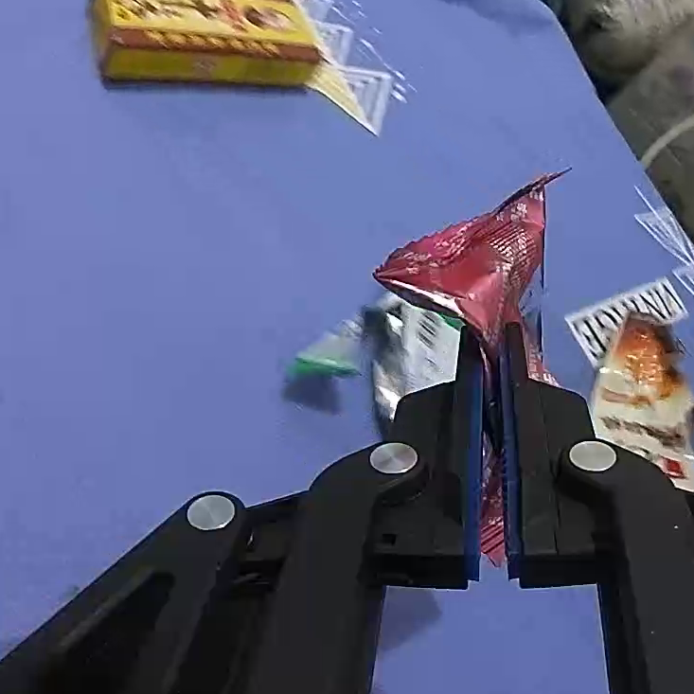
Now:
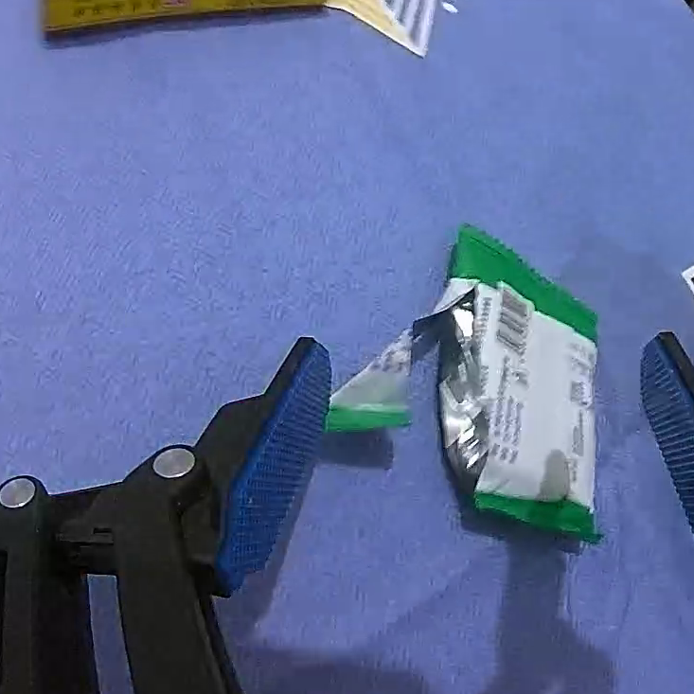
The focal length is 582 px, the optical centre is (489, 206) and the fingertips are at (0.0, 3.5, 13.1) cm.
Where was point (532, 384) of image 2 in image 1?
[442, 372]
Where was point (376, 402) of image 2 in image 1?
[333, 359]
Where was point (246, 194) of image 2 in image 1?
[248, 222]
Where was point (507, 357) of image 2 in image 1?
[424, 349]
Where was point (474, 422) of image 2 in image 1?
[399, 393]
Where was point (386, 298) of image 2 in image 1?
[341, 302]
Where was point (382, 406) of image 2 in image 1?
[337, 362]
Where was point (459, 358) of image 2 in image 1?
[389, 346]
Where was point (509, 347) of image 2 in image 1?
[426, 343]
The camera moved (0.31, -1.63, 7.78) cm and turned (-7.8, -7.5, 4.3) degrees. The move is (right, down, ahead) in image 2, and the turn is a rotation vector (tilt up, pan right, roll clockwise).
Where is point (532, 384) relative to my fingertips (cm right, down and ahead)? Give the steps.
Match in image 1: (442, 372)
Lens distortion: small
With the camera's turn undone = (442, 372) rotated by (7.8, 7.5, -4.3) degrees = (528, 289)
Parallax in y = 289 − 384 = -95 px
Pixels from centre = 289 − 206 = 83 px
Depth = (focal length × move down − pixels from centre × move ahead) ÷ parallax = (582 × (-1.63) − 83 × 7.78) ÷ (-95) = (-948.66 − 645.74) ÷ (-95) = -1594.4 ÷ (-95) = 16.8 cm
Right of the camera ≈ 1.3 cm
Down from the camera ≈ 5.3 cm
From the fingertips = (right, down, depth) − fingertips = (1.3, 5.3, 16.8) − (0.0, 3.5, 13.1) = (1.3, 1.8, 3.7) cm
Is that point where the fingertips would close? no
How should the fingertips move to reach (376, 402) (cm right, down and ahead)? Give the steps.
Match in image 1: (333, 359)
Lens distortion: small
With the camera's turn undone = (333, 359) rotated by (7.8, 7.5, -4.3) degrees = (424, 282)
Parallax in y = 282 − 402 = -120 px
Pixels from centre = 282 − 206 = 76 px
Depth = (focal length × move down − pixels from centre × move ahead) ÷ parallax = (582 × (-1.63) − 76 × 7.78) ÷ (-120) = (-948.66 − 591.28) ÷ (-120) = -1539.94 ÷ (-120) = 12.8 cm
Right of the camera ≈ -2.6 cm
Down from the camera ≈ 4.6 cm
From the fingertips = (right, down, depth) − fingertips = (-2.6, 4.6, 12.8) − (0.0, 3.5, 13.1) = (-2.6, 1.1, -0.3) cm
Is that point where the fingertips would close? maybe
